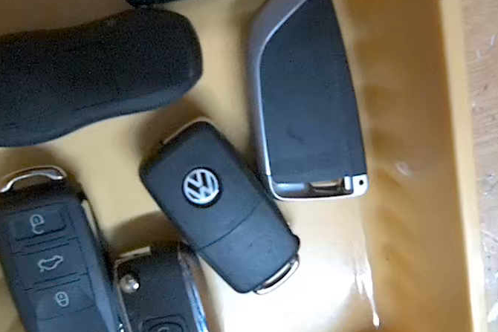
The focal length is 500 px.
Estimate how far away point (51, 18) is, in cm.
16.7
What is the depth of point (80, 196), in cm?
17.9
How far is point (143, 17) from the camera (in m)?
0.157
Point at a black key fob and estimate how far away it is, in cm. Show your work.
Pixel: (301, 83)
Edge pixels: (249, 91), (350, 77)
Size in the image = √((350 - 249)² + (91 - 77)²) = 102 px
Real size ≈ 3.6 cm
Depth = focal length · real size / size in the image = 500 · 3.6 / 102 = 17.6 cm
